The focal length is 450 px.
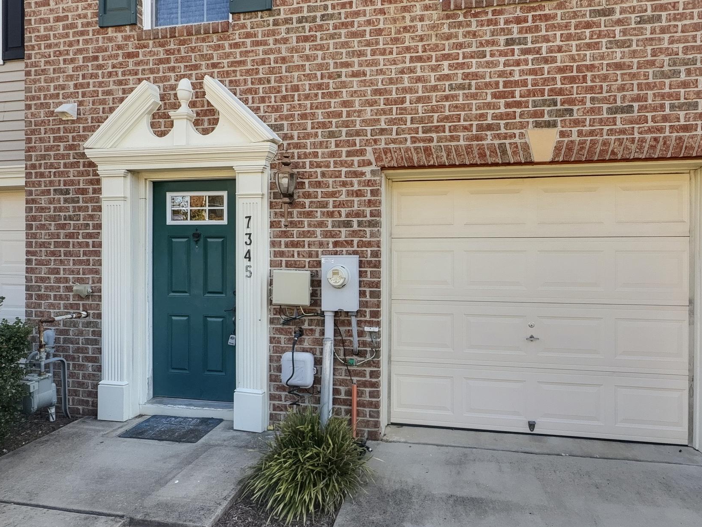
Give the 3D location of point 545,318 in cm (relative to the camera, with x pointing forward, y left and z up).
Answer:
(387, -170, -48)

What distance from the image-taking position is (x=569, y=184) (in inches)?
151

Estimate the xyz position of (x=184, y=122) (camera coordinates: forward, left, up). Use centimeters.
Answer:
(410, 148, 126)

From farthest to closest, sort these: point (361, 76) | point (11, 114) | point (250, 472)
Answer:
1. point (11, 114)
2. point (361, 76)
3. point (250, 472)

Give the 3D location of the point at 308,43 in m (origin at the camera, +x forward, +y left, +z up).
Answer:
(4.03, 0.37, 1.94)

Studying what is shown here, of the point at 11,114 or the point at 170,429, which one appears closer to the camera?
the point at 170,429

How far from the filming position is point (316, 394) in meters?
3.97

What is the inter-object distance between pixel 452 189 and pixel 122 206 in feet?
10.00

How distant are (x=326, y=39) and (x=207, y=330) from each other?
9.40 ft

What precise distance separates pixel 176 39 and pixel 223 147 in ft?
3.99

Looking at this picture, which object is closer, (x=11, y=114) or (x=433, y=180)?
(x=433, y=180)

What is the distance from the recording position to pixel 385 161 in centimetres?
384

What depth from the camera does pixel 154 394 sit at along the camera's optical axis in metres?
4.51

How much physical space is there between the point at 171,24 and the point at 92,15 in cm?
72

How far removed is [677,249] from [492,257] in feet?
4.87

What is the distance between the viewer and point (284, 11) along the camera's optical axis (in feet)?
13.4

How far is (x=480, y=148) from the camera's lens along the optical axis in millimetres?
3700

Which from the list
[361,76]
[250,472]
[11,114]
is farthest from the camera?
[11,114]

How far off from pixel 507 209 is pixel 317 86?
78.2 inches

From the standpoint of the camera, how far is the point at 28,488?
308 cm

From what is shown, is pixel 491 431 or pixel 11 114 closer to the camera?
pixel 491 431

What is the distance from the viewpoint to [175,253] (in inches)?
174

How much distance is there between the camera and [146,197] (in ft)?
14.5
